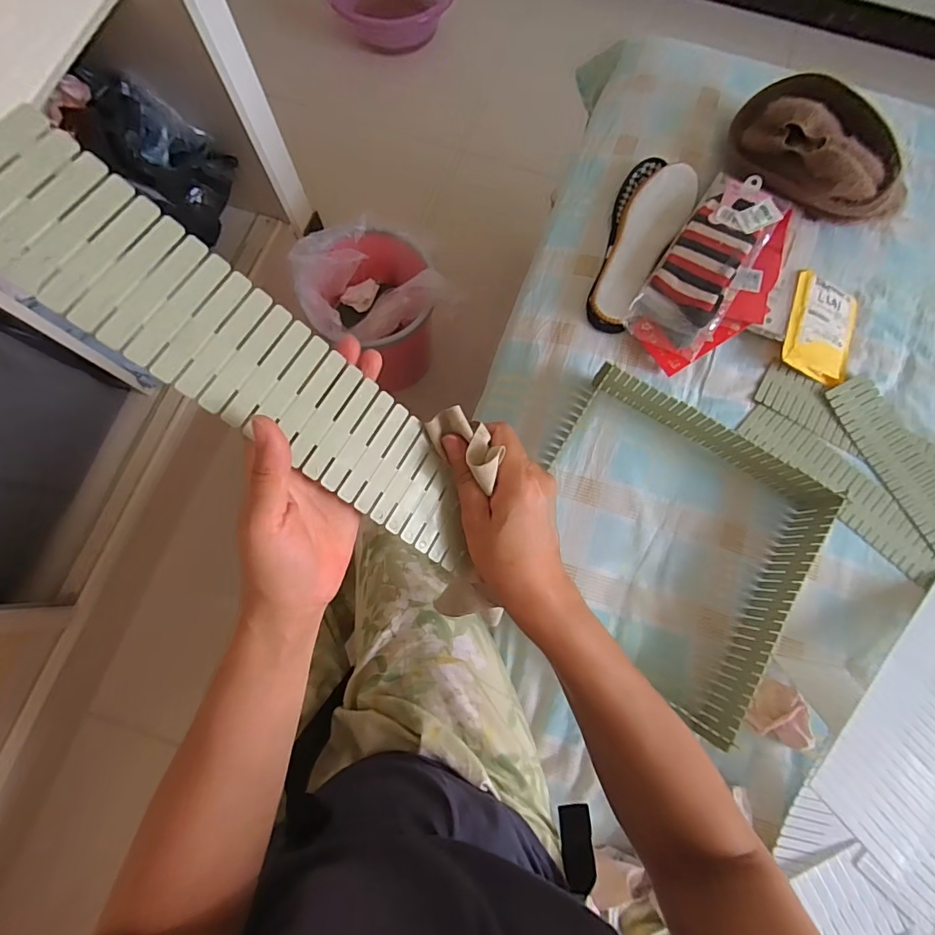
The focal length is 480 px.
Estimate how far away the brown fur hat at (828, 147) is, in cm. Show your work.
Opposite edges: (727, 156), (901, 156)
Actual size ≈ 22.5 cm
Size in the image = 901 − 727 = 174 px
Depth = focal length × actual size ÷ size in the image = 480 × 22.5 ÷ 174 = 62.1 cm
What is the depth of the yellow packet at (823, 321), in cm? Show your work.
Opposite edges: (830, 285), (810, 378)
Actual size ≈ 12.6 cm
Size in the image = √((830 − 810)² + (378 − 285)²) = 95 px
Depth = focal length × actual size ÷ size in the image = 480 × 12.6 ÷ 95 = 63.7 cm
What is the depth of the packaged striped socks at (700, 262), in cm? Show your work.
Opposite edges: (773, 196), (659, 367)
Actual size ≈ 26.2 cm
Size in the image = √((773 − 659)² + (367 − 196)²) = 206 px
Depth = focal length × actual size ÷ size in the image = 480 × 26.2 ÷ 206 = 61.0 cm
